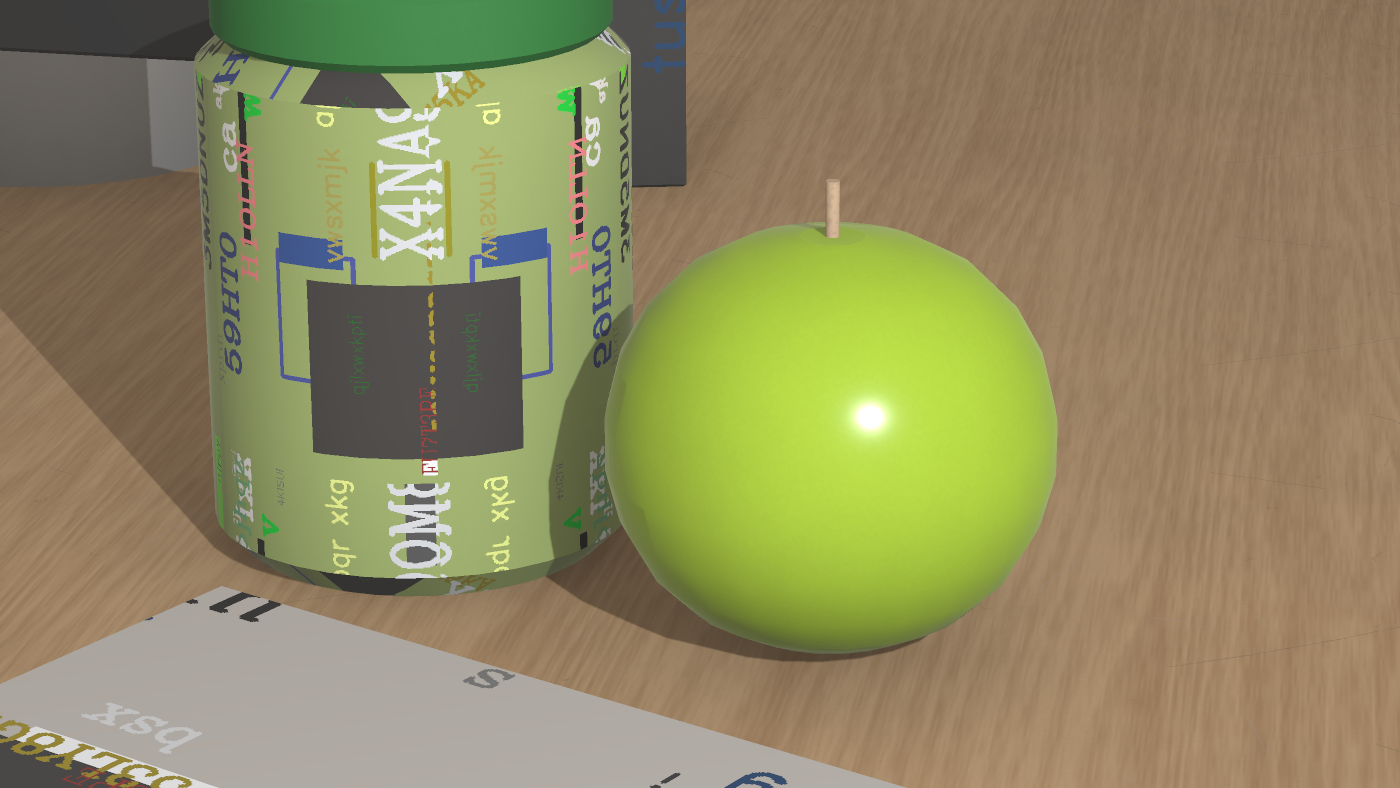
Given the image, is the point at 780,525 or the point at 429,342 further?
the point at 429,342

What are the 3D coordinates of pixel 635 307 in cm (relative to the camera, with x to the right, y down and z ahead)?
(-1.5, -2.0, 86.1)

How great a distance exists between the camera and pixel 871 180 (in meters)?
0.966

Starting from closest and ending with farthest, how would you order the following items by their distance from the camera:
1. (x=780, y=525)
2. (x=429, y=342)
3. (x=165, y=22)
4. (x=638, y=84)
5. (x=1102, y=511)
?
(x=780, y=525)
(x=429, y=342)
(x=1102, y=511)
(x=165, y=22)
(x=638, y=84)

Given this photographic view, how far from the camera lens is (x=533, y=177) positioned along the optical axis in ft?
2.185

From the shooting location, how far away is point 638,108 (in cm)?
95.2

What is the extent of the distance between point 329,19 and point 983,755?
175 millimetres

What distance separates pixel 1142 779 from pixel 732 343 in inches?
4.00

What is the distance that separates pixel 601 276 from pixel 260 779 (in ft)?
0.614

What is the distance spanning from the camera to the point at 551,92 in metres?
0.664

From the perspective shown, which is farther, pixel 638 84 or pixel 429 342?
pixel 638 84

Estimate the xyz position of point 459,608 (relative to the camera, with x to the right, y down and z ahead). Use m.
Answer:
(-0.045, 0.040, 0.685)

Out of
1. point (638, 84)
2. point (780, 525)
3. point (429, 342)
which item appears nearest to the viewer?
point (780, 525)

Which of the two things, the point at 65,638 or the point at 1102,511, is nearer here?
the point at 65,638

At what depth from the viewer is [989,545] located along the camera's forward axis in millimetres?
639

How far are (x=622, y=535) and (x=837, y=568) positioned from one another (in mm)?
100

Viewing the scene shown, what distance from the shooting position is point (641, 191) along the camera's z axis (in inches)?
37.65

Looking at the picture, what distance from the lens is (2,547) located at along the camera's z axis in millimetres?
715

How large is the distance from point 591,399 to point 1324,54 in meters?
0.468

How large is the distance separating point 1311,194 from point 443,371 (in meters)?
0.352

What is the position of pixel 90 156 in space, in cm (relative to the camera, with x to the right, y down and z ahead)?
(-16.0, -6.2, 96.2)

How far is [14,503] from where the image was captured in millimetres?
738

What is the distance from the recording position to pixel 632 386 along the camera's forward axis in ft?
2.113
